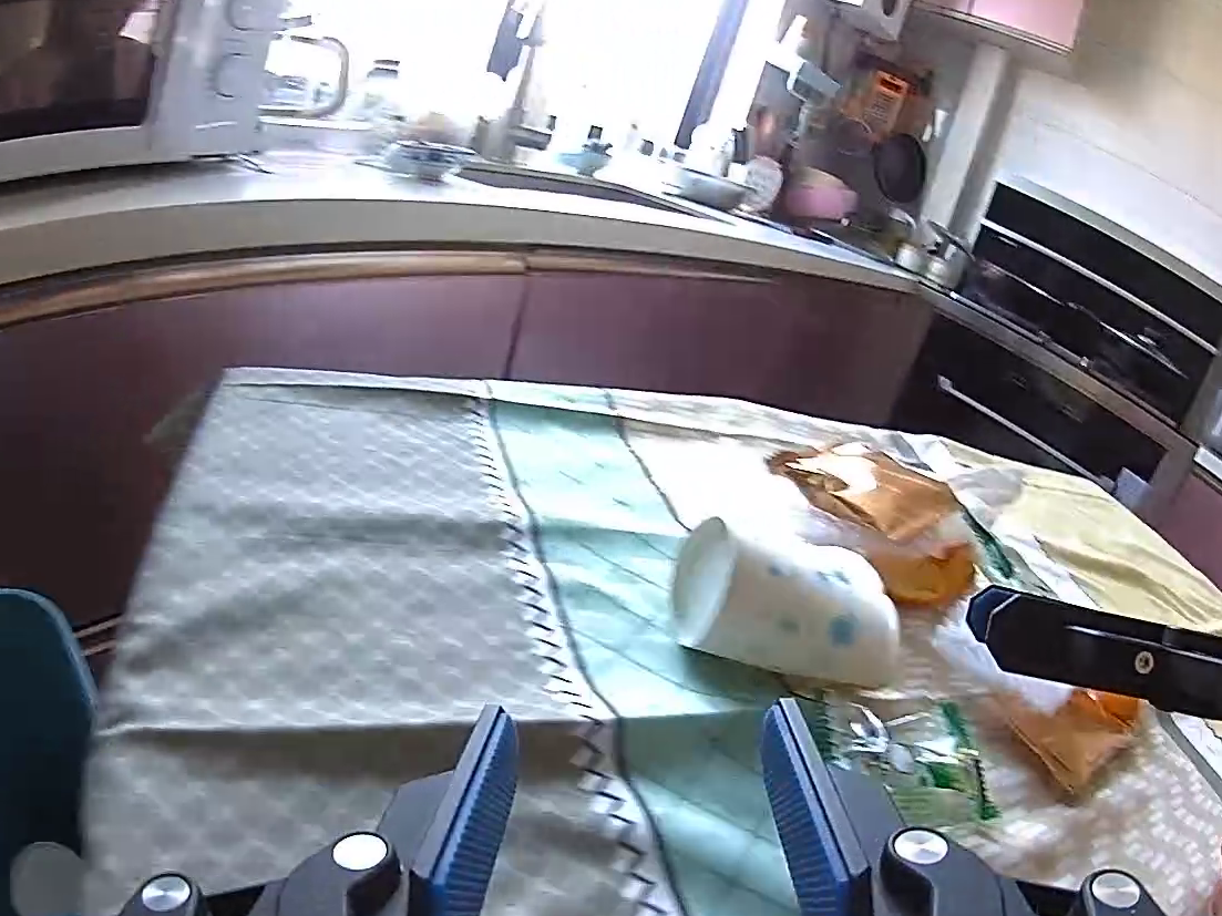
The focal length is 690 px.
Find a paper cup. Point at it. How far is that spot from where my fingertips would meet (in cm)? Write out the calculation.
Where the fingertips would meet: pixel (637, 726), depth ≈ 13.1 cm
Paper cup: pixel (762, 598), depth ≈ 24.9 cm
Ahead = object depth − fingertip depth = 24.9 − 13.1 = 11.8 cm
Right of the fingertips ≈ 4.6 cm
Down from the fingertips ≈ -1.6 cm
Distance = √(ahead² + right² + down²) = √(11.8² + 4.6² + (-1.6)²) = 12.8 cm
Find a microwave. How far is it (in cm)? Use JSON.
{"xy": [160, 73], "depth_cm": 39.6}
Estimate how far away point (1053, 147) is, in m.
1.706
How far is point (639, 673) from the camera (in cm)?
25.4
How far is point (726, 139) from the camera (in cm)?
164.6
